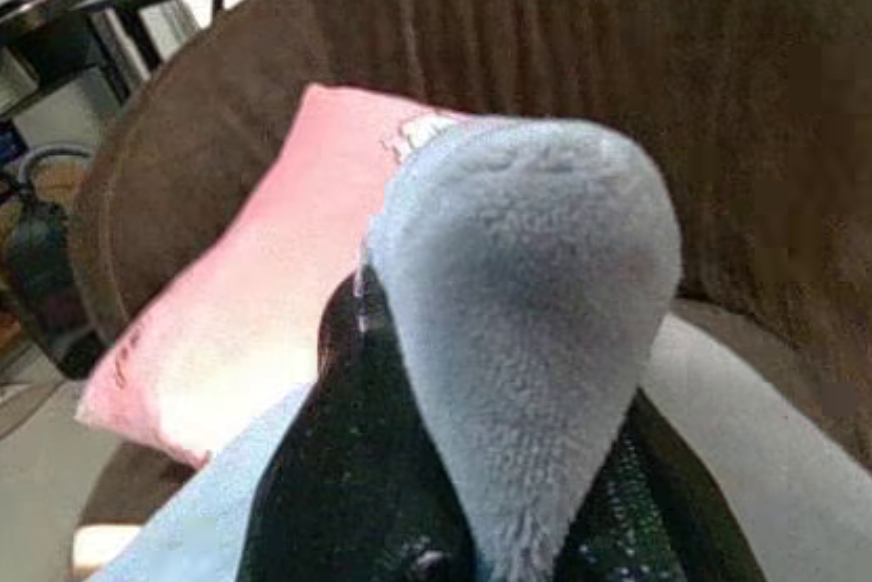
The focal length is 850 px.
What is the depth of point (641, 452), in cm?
6.4
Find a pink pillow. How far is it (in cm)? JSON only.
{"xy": [219, 347], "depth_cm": 61.5}
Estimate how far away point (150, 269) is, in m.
0.833
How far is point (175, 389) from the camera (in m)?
0.610
